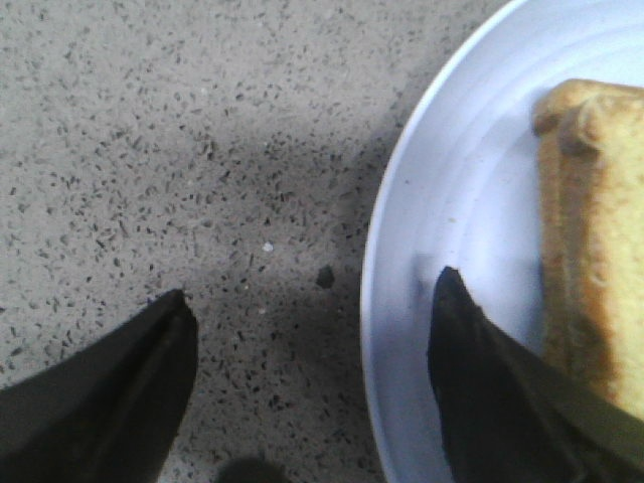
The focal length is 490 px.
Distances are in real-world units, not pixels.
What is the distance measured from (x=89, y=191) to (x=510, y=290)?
132mm

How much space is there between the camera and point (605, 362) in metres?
0.113

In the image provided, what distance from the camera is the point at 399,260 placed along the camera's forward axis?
133mm

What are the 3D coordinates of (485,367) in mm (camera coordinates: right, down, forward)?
(29, 26, 89)

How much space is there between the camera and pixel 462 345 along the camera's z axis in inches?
3.86

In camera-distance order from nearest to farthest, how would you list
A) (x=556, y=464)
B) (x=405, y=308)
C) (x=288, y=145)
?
(x=556, y=464)
(x=405, y=308)
(x=288, y=145)

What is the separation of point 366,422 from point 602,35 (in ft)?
0.440

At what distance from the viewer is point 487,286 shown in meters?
0.151

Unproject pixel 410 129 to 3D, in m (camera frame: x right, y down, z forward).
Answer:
(0.022, -0.024, 0.128)

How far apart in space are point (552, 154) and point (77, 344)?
0.149 m

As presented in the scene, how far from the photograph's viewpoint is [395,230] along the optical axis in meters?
0.130

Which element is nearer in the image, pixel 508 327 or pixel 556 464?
pixel 556 464

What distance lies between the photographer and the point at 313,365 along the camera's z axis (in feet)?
0.484

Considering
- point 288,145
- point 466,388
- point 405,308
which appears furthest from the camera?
point 288,145

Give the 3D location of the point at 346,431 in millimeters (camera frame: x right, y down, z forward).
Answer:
(7, 61, 145)

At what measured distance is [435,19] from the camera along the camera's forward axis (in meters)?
0.167

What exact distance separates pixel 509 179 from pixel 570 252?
36 mm

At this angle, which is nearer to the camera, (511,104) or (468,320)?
(468,320)

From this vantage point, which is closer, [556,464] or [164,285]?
[556,464]

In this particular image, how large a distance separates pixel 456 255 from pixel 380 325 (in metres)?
0.041

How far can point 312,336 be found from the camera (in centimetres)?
14.9

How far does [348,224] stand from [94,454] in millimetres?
99

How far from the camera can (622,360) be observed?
11.1cm
